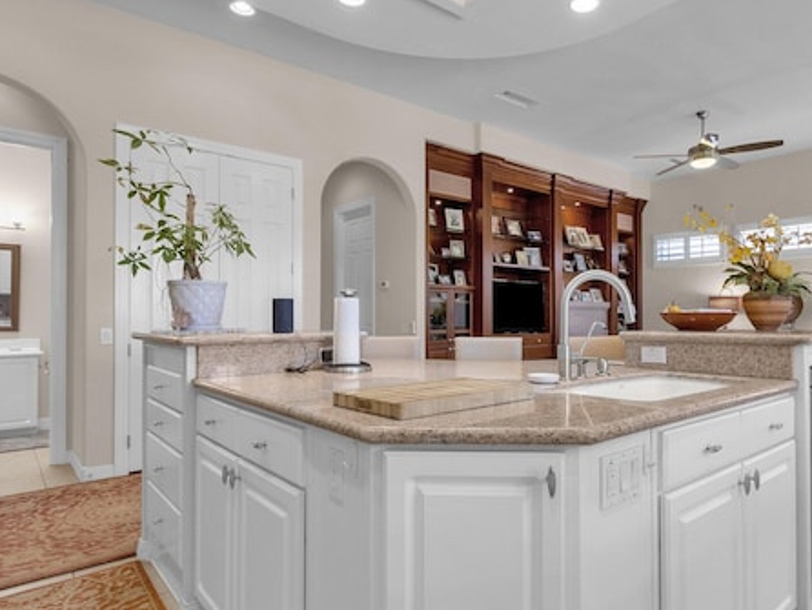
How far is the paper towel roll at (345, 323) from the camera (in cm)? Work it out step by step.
Opposite edges: (347, 289), (347, 366)
True size ≈ 31.6 cm
Apparent size = 366 - 289 = 77 px
Focal length ≈ 540 px
Distance from the camera = focal length * true size / apparent size = 540 * 31.6 / 77 = 221.6 cm
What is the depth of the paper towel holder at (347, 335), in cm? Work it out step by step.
Opposite edges: (349, 288), (349, 371)
True size ≈ 33.9 cm
Apparent size = 371 - 288 = 83 px
Distance from the camera = focal length * true size / apparent size = 540 * 33.9 / 83 = 220.6 cm
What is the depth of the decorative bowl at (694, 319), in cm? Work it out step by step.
Opposite edges: (660, 315), (734, 317)
True size ≈ 32.2 cm
Apparent size = sqrt((734 - 660)^2 + (317 - 315)^2) = 74 px
Distance from the camera = focal length * true size / apparent size = 540 * 32.2 / 74 = 235.0 cm
